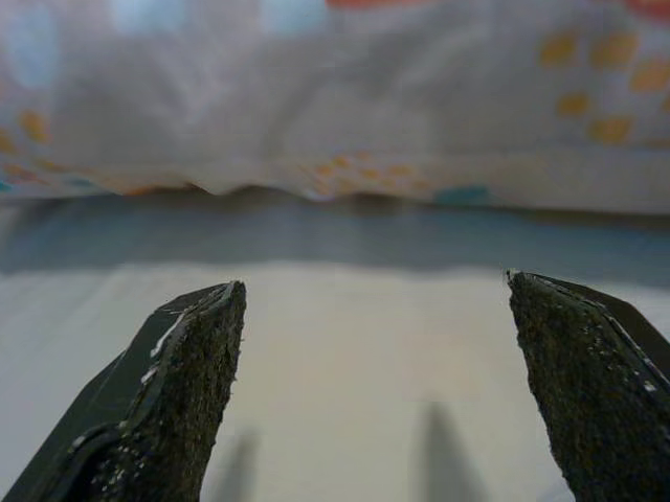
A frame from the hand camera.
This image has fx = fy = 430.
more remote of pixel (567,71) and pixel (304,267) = pixel (304,267)
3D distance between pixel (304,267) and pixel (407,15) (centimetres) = 13.5
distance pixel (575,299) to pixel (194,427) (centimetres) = 7.3
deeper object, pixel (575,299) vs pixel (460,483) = pixel (460,483)
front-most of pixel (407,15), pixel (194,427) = pixel (194,427)
